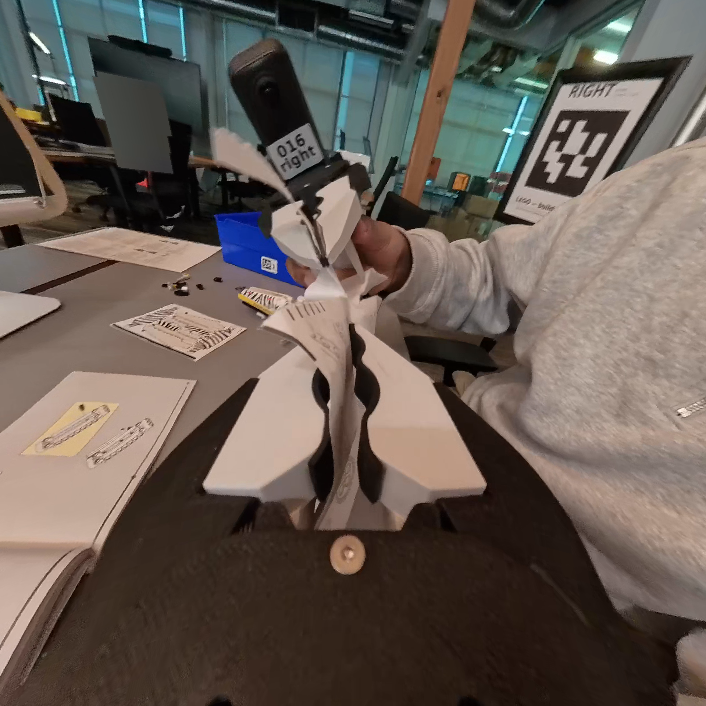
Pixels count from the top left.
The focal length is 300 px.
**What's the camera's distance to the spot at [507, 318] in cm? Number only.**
46

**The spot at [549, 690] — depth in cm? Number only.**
4

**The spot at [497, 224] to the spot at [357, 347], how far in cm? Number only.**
420

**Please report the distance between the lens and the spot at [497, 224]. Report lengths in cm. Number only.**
361

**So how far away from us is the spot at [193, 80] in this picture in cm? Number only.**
466

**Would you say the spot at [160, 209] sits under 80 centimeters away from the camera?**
no

